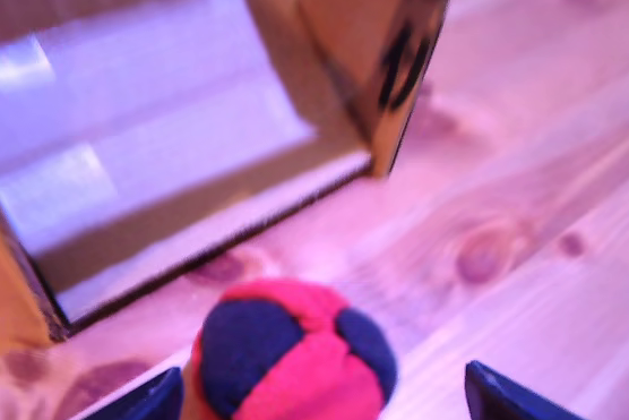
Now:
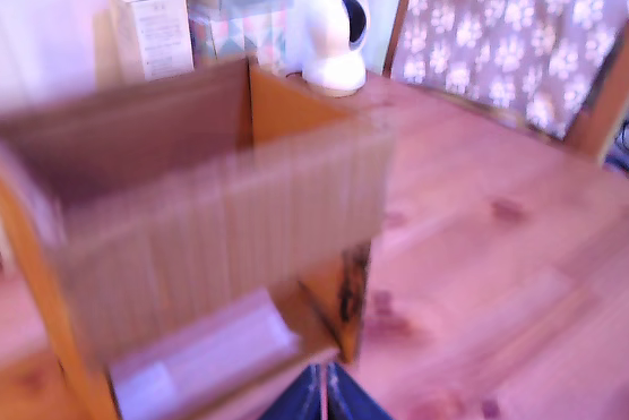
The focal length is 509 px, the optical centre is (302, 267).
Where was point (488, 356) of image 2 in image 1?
[566, 175]
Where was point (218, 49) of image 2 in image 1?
out of view
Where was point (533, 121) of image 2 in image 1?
out of view
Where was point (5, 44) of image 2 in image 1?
out of view
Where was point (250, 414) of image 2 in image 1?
[234, 239]
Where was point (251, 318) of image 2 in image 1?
[237, 92]
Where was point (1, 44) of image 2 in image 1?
out of view
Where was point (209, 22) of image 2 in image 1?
out of view
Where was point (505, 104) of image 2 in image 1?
out of view
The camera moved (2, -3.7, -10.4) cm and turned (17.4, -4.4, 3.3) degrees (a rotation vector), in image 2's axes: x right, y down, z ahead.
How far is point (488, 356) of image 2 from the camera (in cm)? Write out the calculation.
Same point in image 1: (566, 175)
Lens distortion: small
Corrected for the turn = (566, 175) rotated by (-17.4, 4.4, -3.3) degrees = (612, 314)
Shift in x = 612 - 488 = 124 px
Pixels from centre = 612 - 302 = 310 px
Depth = (focal length × move right - pixels from centre × move ahead) / shift = (509 × 2 - 310 × (-10.4)) / 124 = (1018 - (-3224)) / 124 = 4242 / 124 = 34.2 cm
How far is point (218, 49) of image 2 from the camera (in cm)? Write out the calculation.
Same point in image 1: out of view, so can't triangulate
Estimated depth ≈ 55.0 cm
